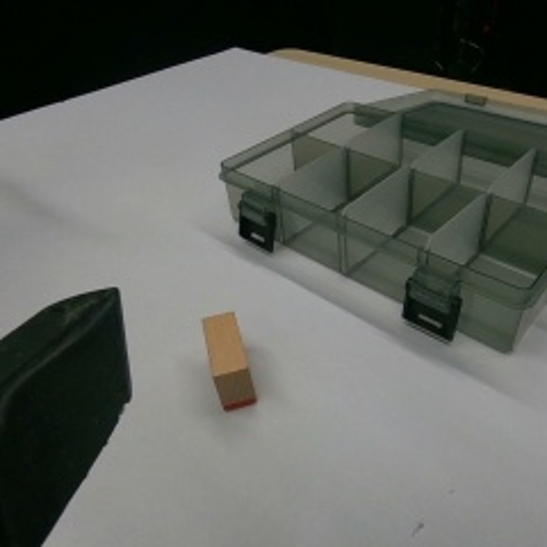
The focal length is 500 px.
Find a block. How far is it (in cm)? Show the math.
Location: (226, 361)
Edge pixels: (218, 316), (238, 407)
Span in the image = √((238 - 218)² + (407 - 316)²) = 93 px
Actual span ≈ 4.1 cm
Depth = focal length × actual span / span in the image = 500 × 4.1 / 93 = 22.0 cm
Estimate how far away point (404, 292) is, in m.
0.24
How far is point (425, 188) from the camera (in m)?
0.29
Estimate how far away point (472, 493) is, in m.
0.18
